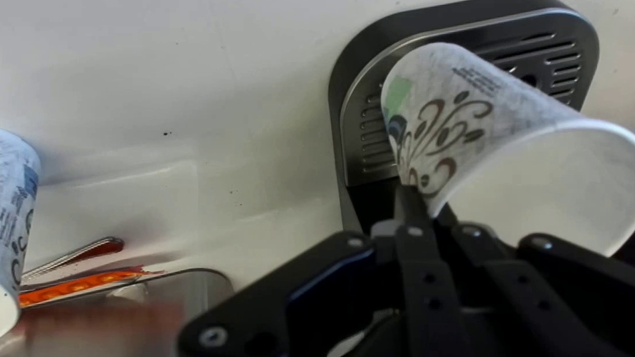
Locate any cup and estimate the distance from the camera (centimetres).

(452, 118), 16.0 cm

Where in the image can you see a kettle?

Kettle not found.

